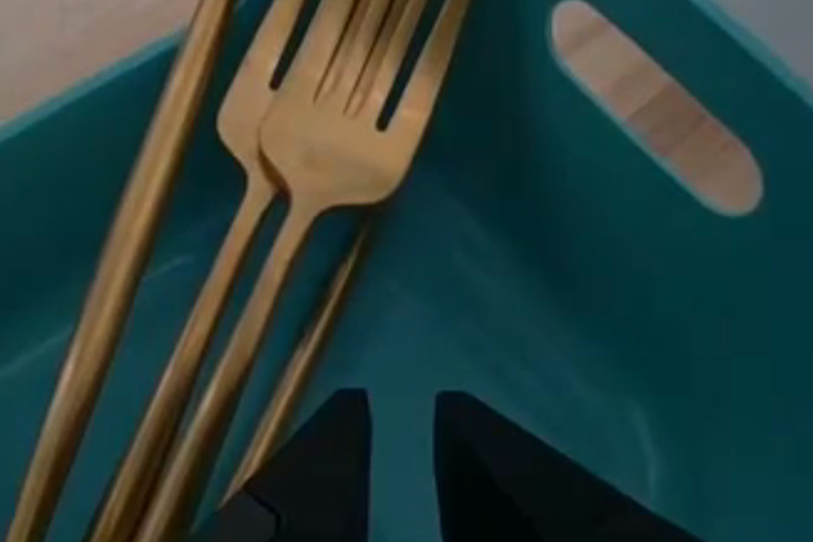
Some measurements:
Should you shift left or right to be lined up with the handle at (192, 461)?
Left
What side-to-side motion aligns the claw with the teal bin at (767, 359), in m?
0.061 meters right
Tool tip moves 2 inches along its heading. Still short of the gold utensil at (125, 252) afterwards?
No
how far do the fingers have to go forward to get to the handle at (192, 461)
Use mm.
13 millimeters
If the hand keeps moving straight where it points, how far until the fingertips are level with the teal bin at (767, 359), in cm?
2.6 centimeters
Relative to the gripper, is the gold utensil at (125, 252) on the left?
Yes
